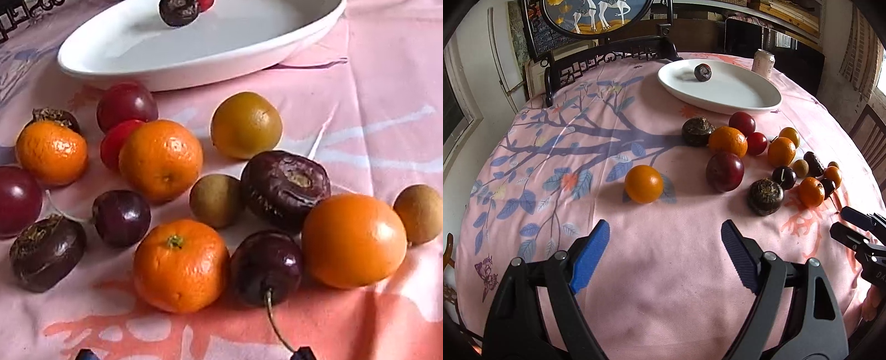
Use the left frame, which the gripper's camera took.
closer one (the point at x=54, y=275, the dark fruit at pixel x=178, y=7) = The point at x=54, y=275
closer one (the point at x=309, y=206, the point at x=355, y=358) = The point at x=355, y=358
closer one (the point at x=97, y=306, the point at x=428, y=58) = The point at x=97, y=306
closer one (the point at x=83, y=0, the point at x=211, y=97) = The point at x=211, y=97
